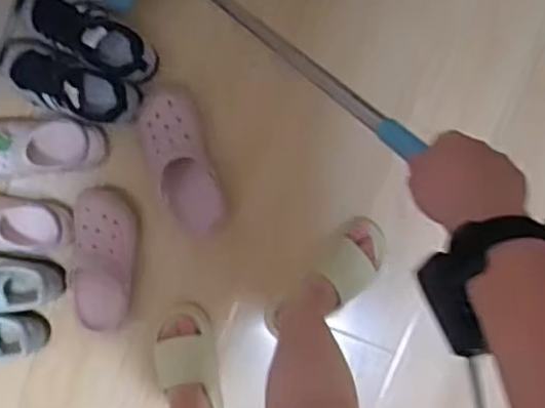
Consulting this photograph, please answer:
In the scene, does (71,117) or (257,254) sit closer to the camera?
(71,117)

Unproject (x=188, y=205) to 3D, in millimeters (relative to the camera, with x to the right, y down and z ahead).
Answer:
(-139, 3, 1122)

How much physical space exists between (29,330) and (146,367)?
0.209 meters

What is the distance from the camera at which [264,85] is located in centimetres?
111.1

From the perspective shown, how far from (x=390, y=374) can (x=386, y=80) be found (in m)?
0.511

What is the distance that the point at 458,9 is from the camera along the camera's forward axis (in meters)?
1.106

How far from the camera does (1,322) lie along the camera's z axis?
44.96 inches

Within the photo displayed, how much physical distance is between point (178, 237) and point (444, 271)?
78.3 centimetres

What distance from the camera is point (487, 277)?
382 millimetres

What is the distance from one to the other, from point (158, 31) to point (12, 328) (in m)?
0.553

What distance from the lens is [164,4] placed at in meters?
1.109

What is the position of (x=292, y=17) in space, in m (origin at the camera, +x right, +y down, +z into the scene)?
(0.033, -0.310, 1.127)

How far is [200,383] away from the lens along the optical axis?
1144 millimetres

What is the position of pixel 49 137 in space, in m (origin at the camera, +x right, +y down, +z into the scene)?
(-0.365, -0.108, 1.116)

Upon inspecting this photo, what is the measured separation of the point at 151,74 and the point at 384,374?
0.656 metres

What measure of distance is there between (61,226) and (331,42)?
0.533 m

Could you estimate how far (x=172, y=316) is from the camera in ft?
3.831

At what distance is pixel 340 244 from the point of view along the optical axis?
3.803 feet

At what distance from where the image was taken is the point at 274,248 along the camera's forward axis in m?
1.189

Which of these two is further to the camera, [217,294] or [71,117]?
[217,294]
